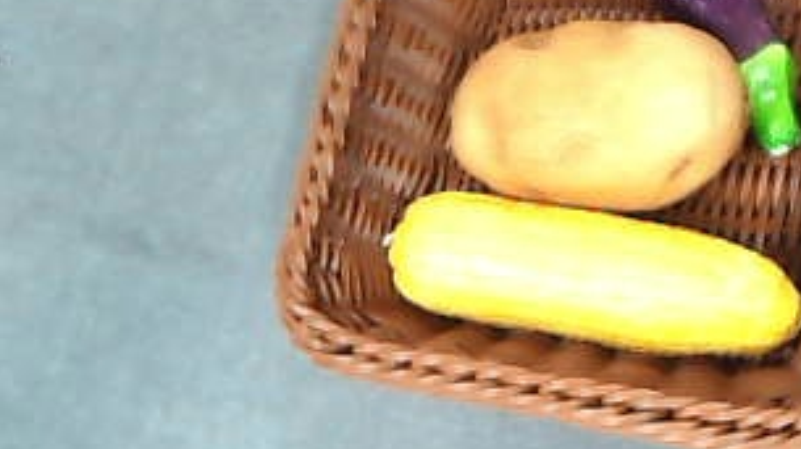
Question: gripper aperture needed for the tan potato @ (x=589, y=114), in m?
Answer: Roughly 0.055 m.

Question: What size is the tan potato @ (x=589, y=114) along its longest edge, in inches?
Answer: Somewhere around 3.5 in.

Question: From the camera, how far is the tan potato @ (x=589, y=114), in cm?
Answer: The camera is 34.9 cm from the tan potato @ (x=589, y=114).

